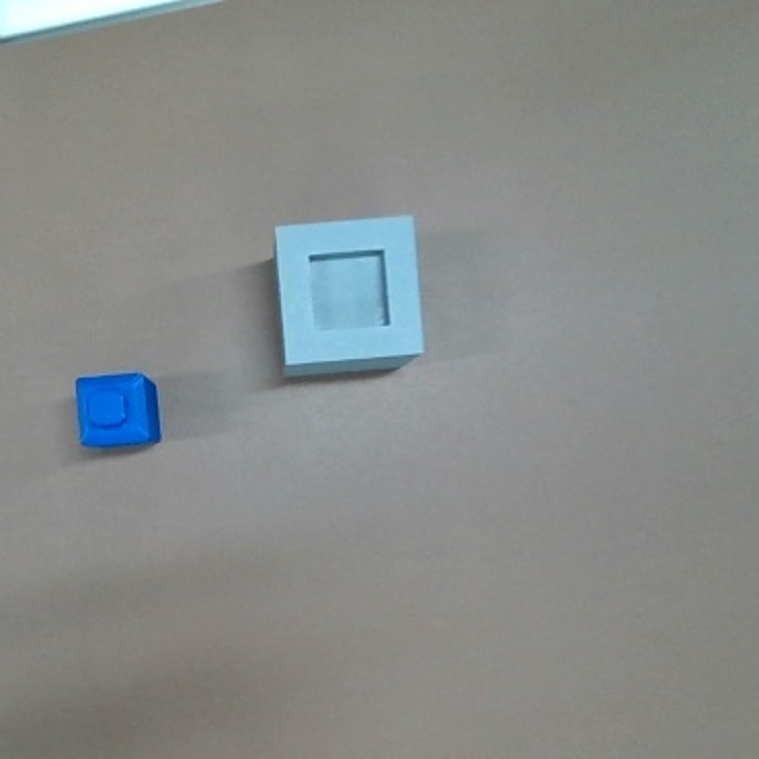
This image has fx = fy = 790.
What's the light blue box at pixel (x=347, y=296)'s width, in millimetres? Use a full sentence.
In reality, the light blue box at pixel (x=347, y=296) is 90 millimetres wide.

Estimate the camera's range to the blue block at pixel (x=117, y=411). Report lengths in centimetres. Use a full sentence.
The estimated depth of the blue block at pixel (x=117, y=411) from the camera is 51.5 centimetres.

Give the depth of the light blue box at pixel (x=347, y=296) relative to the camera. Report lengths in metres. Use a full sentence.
The light blue box at pixel (x=347, y=296) is at a depth of 0.516 metres.

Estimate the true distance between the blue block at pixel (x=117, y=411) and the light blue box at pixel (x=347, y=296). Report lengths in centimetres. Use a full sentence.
The direct distance between the blue block at pixel (x=117, y=411) and the light blue box at pixel (x=347, y=296) works out to 16.7 centimetres.

